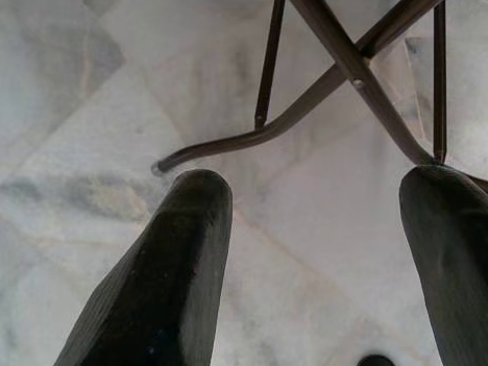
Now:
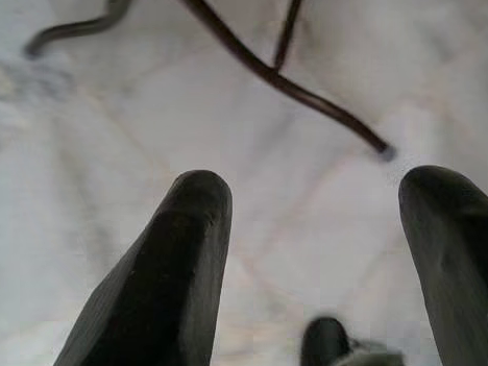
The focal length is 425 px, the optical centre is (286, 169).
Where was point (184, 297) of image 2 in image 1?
on the gripper
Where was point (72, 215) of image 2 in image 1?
[232, 335]
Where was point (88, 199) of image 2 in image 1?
[246, 316]
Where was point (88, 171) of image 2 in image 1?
[240, 286]
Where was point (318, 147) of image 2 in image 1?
hidden
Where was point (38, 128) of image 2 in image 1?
hidden
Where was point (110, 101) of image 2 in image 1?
[248, 208]
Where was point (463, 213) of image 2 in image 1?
on the gripper
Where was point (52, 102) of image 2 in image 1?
hidden
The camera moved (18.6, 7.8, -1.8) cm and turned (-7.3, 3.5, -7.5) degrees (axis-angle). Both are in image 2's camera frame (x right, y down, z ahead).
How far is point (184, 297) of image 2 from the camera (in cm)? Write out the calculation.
In image 1: it moves with the camera, so can't triangulate
Depth ≈ 6.0 cm
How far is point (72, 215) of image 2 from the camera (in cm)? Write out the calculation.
In image 1: (232, 335)
Lens distortion: small
Without the rotation = (232, 335) rotated by (7.3, -3.5, 7.5) degrees = (191, 267)
Disparity in x = 191 - 72 = 119 px
Pixels from centre = 191 - 286 = -95 px
Depth = (focal length * move right - pixels from centre * move ahead) / disparity = (425 * 18.6 - (-95) * (-1.8)) / 119 = (7905 - 171) / 119 = 7734 / 119 = 65.0 cm
